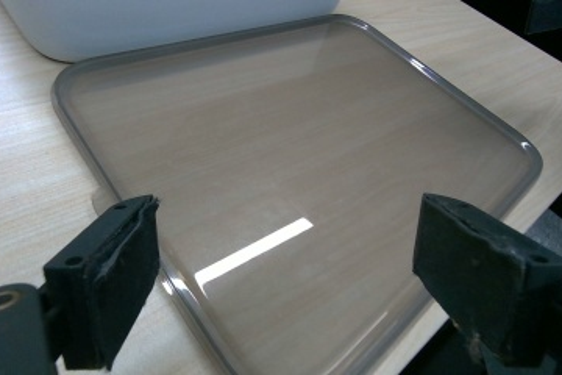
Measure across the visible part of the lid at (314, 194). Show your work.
Actual size ≈ 24.5 cm
Edge pixels: (157, 48), (429, 301)
Size in pixels = sqrt((429 - 157)^2 + (301 - 48)^2) = 371 px
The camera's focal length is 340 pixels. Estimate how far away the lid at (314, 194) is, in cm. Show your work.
Depth = focal length * actual size / size in pixels = 340 * 24.5 / 371 = 22.5 cm
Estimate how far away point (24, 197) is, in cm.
16.1
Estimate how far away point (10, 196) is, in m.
0.16
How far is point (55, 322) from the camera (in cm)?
6.2
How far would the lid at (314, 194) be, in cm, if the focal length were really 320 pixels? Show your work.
Depth = focal length * actual size / size in pixels = 320 * 24.5 / 371 = 21.1 cm
